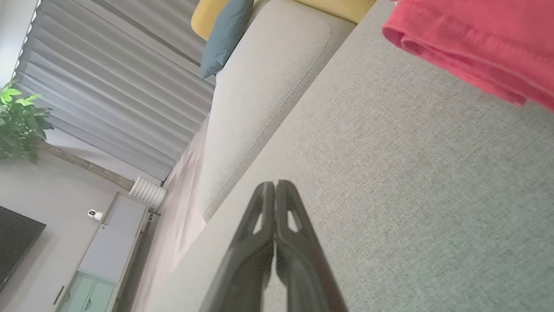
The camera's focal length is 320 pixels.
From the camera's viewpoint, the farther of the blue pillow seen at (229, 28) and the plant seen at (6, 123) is the plant.
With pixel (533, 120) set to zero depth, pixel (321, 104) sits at 0.21 meters.
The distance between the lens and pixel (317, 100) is 0.39 meters.
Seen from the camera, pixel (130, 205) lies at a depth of 3.16 meters.
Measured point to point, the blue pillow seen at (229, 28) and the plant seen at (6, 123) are 2.64 meters apart.
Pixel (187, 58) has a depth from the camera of 3.72 meters.
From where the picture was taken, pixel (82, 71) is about 3.67 meters away.
